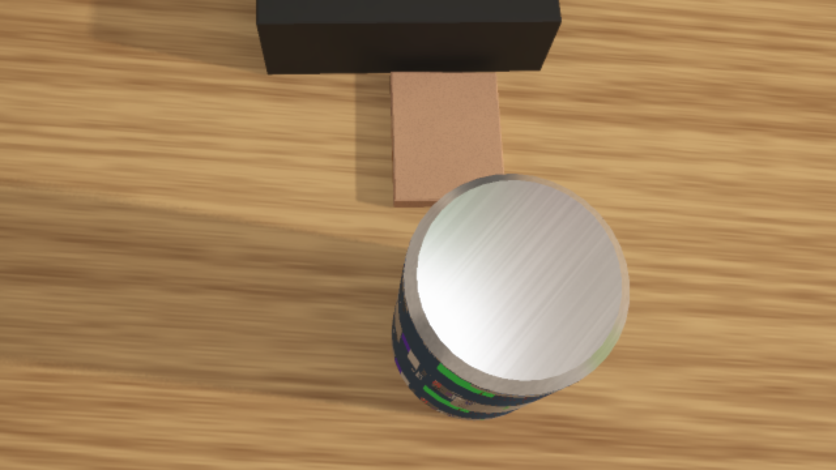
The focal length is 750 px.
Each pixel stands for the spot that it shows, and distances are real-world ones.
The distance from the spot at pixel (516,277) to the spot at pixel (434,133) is 0.141 m.
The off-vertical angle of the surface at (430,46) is 0 deg.
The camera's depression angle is 71 deg.
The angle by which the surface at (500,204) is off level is 0 deg.
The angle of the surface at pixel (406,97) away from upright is 90 deg.
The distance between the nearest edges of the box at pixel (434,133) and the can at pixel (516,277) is 0.027 m.
